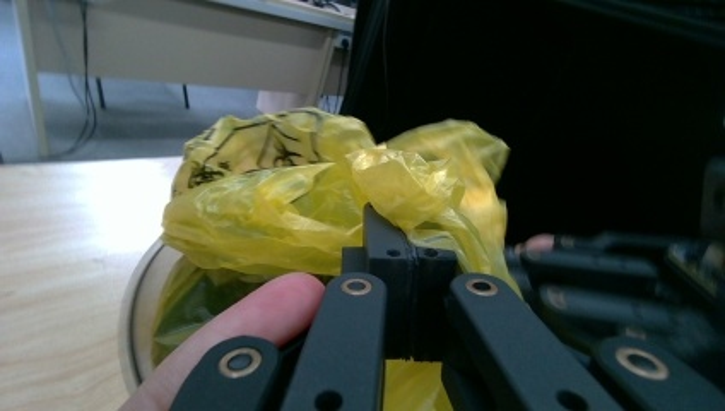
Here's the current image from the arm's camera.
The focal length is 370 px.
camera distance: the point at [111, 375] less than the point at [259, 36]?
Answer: Yes.
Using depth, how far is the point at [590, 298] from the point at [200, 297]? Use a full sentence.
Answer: From the point at [590, 298] to the point at [200, 297] it is 14.8 centimetres.
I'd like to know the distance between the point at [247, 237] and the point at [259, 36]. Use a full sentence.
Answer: The point at [247, 237] and the point at [259, 36] sit about 170.6 centimetres from each other.
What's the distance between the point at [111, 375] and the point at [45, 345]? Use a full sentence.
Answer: The point at [111, 375] and the point at [45, 345] are 5.3 centimetres apart.
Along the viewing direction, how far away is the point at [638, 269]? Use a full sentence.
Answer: The z-distance from the camera to the point at [638, 269] is 12.8 centimetres.
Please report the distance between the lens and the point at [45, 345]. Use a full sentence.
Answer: In camera coordinates, the point at [45, 345] has a depth of 25.9 centimetres.
